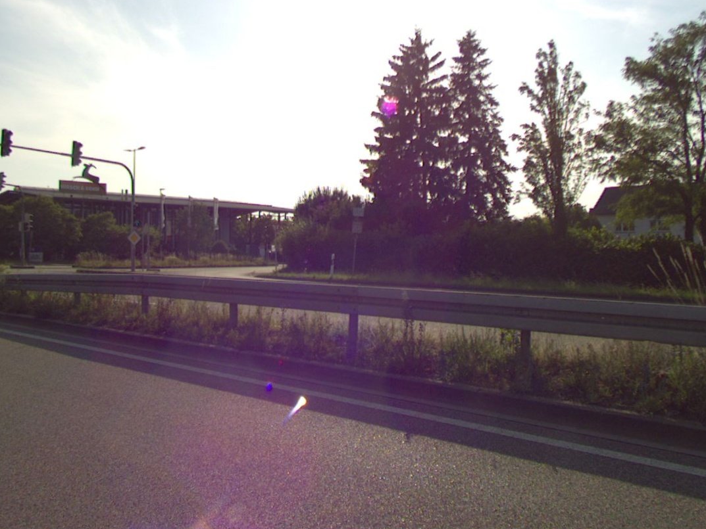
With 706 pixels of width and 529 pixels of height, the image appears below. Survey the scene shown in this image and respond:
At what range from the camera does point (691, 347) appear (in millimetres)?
5728

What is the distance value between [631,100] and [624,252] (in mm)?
6480

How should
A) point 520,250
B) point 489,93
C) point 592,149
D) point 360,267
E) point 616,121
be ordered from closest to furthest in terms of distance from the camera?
point 592,149 < point 616,121 < point 520,250 < point 360,267 < point 489,93

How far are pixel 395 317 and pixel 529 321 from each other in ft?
4.61

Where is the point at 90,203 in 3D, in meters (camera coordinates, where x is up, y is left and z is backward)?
(6.88, 30.38, -73.64)

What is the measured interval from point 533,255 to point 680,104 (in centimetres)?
853

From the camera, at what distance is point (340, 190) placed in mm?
48150

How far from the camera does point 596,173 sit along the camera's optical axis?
95.5ft

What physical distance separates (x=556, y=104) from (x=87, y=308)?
26.2 metres

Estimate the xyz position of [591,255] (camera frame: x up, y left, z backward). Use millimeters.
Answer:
(382, -10185, -29008)

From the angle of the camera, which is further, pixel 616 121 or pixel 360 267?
pixel 360 267

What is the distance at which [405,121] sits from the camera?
43.5 m

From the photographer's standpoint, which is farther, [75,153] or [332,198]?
[332,198]

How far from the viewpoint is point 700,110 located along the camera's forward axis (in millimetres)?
28352

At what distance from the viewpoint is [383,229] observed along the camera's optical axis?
40.1 metres

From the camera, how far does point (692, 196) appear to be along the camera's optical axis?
27.2 metres

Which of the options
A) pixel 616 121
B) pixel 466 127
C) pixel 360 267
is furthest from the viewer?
pixel 466 127

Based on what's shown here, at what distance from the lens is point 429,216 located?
124 ft

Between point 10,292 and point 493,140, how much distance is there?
35869 millimetres

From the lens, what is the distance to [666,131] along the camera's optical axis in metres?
28.3

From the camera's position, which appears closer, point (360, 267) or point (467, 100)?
point (360, 267)

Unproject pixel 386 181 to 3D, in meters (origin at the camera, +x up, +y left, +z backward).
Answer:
(5.51, -2.22, -44.43)

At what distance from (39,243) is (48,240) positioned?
0.79 m
